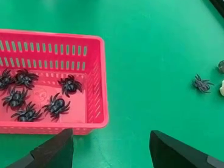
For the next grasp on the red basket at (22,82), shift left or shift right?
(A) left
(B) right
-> (A)
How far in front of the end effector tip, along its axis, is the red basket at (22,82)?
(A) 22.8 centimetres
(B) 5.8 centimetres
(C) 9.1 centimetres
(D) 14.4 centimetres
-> (D)
